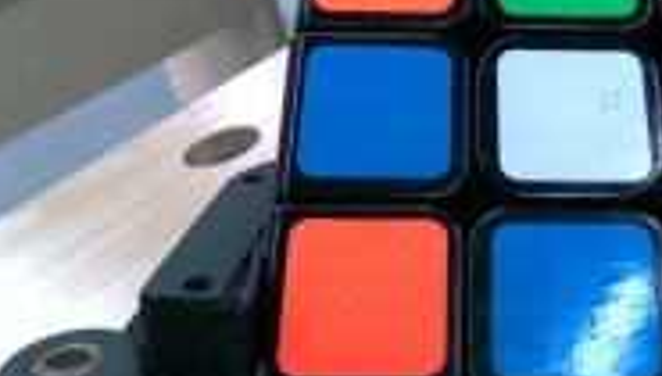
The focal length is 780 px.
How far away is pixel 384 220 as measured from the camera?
8.1 cm

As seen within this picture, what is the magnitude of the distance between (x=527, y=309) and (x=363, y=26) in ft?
0.12

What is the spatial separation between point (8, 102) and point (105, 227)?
4.191 ft

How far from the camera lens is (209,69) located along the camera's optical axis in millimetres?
2162

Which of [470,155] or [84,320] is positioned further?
[84,320]

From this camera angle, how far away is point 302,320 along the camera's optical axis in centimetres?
7.8

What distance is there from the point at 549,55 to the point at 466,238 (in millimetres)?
23

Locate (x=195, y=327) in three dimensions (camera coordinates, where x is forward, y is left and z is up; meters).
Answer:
(0.075, 0.012, -0.013)

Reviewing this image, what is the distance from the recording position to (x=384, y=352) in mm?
74

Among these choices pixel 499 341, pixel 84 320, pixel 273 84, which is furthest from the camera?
pixel 273 84

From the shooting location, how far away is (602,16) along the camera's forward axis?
0.08 meters

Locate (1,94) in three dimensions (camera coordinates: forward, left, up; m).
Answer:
(1.603, 0.615, 0.177)

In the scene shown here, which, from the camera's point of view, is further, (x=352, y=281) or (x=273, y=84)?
(x=273, y=84)

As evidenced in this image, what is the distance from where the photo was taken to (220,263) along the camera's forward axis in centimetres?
8.0

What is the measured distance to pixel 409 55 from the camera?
86mm

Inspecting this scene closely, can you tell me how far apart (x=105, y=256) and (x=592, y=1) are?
14.53 inches

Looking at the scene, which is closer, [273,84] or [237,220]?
[237,220]

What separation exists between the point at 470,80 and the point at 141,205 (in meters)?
0.40

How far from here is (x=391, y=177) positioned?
0.270 feet

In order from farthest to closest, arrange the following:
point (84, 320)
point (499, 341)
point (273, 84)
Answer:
point (273, 84), point (84, 320), point (499, 341)

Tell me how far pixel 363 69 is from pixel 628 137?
0.03m

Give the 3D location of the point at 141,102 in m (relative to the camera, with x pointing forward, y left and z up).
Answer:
(2.200, 0.495, 0.230)

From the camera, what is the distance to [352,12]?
3.46 inches
